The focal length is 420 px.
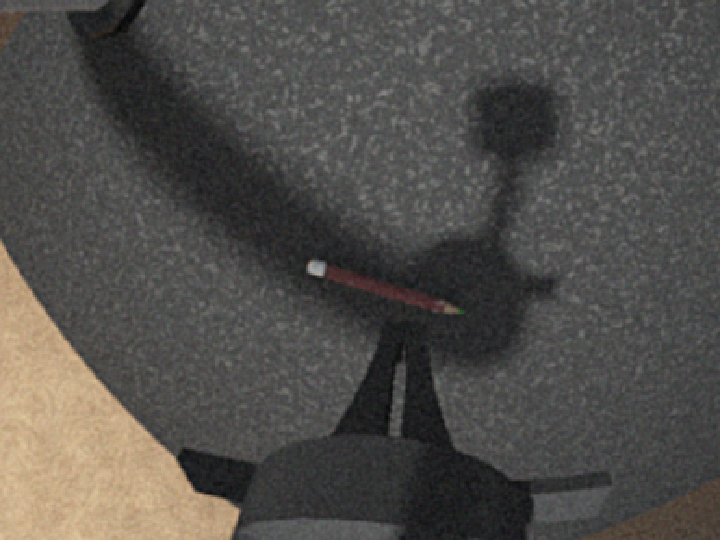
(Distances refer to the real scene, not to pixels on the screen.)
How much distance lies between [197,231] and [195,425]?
0.859ft

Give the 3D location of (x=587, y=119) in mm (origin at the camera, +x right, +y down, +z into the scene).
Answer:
(152, -101, 241)

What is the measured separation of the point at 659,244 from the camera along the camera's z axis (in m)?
0.27

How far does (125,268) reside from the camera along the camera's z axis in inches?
14.49

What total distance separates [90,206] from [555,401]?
0.48 meters

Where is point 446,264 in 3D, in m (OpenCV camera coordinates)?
(0.064, -0.004, 0.310)

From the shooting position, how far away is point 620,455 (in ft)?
1.28

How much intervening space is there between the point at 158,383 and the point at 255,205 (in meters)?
0.27

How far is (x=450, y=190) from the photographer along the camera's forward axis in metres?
0.28

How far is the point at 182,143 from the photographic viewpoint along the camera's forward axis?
30.0cm

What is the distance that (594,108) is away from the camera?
236 mm

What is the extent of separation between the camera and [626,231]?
0.892 feet

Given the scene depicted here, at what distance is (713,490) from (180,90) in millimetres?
2591

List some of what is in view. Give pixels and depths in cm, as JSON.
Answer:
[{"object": "pen", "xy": [381, 288], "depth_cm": 31.7}]

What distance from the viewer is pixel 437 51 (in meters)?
0.24
